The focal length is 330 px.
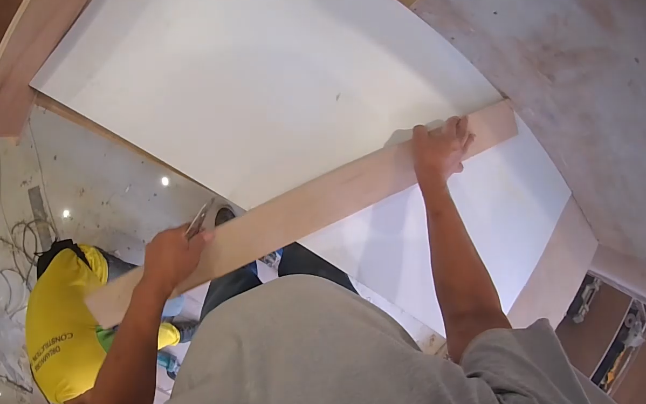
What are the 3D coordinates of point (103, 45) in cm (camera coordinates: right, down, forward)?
(-37.1, -30.2, 45.3)

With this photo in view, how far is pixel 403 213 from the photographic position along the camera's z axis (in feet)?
2.014

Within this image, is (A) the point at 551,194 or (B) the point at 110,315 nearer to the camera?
(B) the point at 110,315

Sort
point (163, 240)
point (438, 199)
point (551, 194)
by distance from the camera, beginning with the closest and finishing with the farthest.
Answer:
1. point (163, 240)
2. point (438, 199)
3. point (551, 194)

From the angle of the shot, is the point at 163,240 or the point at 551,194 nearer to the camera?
the point at 163,240

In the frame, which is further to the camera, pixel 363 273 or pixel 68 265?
pixel 68 265

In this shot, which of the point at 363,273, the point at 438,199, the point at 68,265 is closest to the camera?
the point at 438,199

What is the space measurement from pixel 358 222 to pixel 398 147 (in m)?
0.161

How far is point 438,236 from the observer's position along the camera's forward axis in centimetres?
46.8

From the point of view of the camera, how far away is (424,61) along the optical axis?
590 millimetres

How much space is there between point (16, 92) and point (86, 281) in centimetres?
67.1

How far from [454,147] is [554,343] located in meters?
0.342

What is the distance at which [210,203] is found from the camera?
0.498 m

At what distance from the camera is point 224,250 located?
1.726 ft

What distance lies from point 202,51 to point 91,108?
0.718 feet

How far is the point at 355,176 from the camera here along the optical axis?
589mm

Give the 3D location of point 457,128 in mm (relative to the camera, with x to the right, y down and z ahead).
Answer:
(244, -135, 551)

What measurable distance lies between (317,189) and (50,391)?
36.48 inches

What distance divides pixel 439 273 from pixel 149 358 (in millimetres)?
423

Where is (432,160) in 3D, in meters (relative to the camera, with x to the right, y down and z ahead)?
(0.175, -0.069, 0.508)

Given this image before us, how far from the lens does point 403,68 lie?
58.8 cm

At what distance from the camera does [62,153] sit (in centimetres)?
109.3

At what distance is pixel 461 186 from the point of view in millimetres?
630
